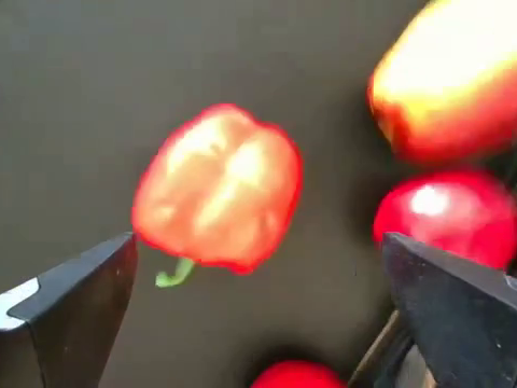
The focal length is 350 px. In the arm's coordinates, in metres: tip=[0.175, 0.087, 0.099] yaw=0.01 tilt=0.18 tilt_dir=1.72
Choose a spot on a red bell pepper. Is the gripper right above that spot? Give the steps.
Red bell pepper: at (219, 199)
Spot straight below the gripper: (263, 218)
Error right in the image ≈ -0.019 m
Error up in the image ≈ 0.009 m
Image right, in the arm's axes = (cos(yaw), sin(yaw)) = (cos(0.01), sin(0.01)) = (1.000, 0.010)
Image up, in the arm's axes = (-sin(yaw), cos(yaw)) = (-0.010, 1.000)
Move = error right × image right + error up × image up = -0.019 × (1.000, 0.010) + 0.009 × (-0.010, 1.000) = (-0.019, 0.009) m
Goal = tip + move = (0.175, 0.087) + (-0.019, 0.009) = (0.156, 0.096) m
Distance to move = √((-0.019)² + 0.009²) = 0.021 m
Lined up (within 0.02 m)? 0.021 ≥ 0.02, so no
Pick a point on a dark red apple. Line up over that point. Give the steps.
Dark red apple: at (446, 216)
Spot straight below the gripper: (263, 218)
Error right in the image ≈ 0.101 m
Error up in the image ≈ -0.006 m
Image right, in the arm's axes = (cos(yaw), sin(yaw)) = (cos(0.01), sin(0.01)) = (1.000, 0.010)
Image up, in the arm's axes = (-sin(yaw), cos(yaw)) = (-0.010, 1.000)
Move = error right × image right + error up × image up = 0.101 × (1.000, 0.010) + (-0.006) × (-0.010, 1.000) = (0.101, -0.005) m
Goal = tip + move = (0.175, 0.087) + (0.101, -0.005) = (0.276, 0.082) m
Distance to move = √(0.101² + (-0.005)²) = 0.101 m
Lined up before the move (within 0.02 m)? 0.101 ≥ 0.02, so no
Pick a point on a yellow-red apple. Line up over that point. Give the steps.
Yellow-red apple: at (478, 74)
Spot straight below the gripper: (263, 218)
Error right in the image ≈ 0.102 m
Error up in the image ≈ 0.065 m
Image right, in the arm's axes = (cos(yaw), sin(yaw)) = (cos(0.01), sin(0.01)) = (1.000, 0.010)
Image up, in the arm's axes = (-sin(yaw), cos(yaw)) = (-0.010, 1.000)
Move = error right × image right + error up × image up = 0.102 × (1.000, 0.010) + 0.065 × (-0.010, 1.000) = (0.101, 0.066) m
Goal = tip + move = (0.175, 0.087) + (0.101, 0.066) = (0.276, 0.153) m
Distance to move = √(0.101² + 0.066²) = 0.121 m
Lined up before the move (within 0.02 m)? 0.121 ≥ 0.02, so no
